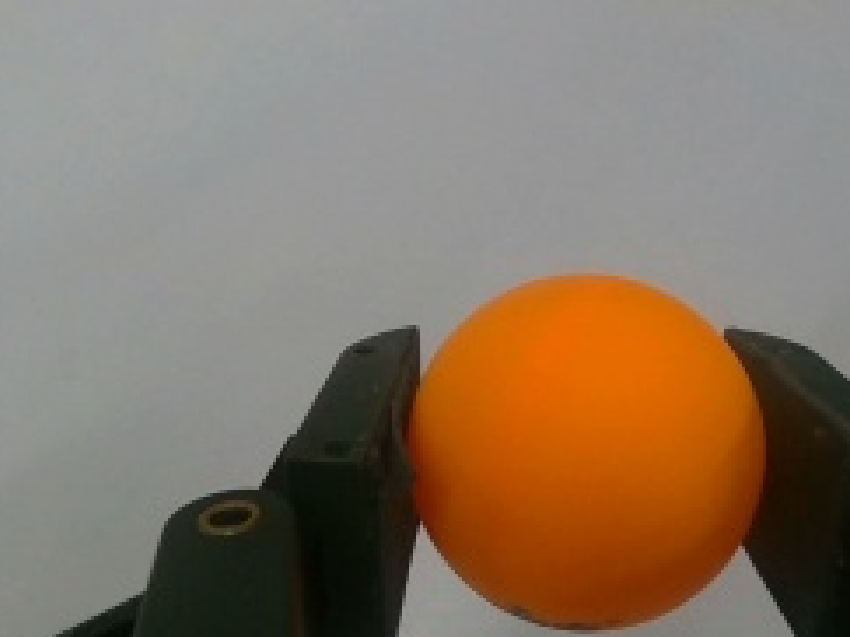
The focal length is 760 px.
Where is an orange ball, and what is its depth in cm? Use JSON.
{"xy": [589, 442], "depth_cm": 8.1}
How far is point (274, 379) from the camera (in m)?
0.217
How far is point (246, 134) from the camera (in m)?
0.254
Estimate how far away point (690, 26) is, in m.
0.307
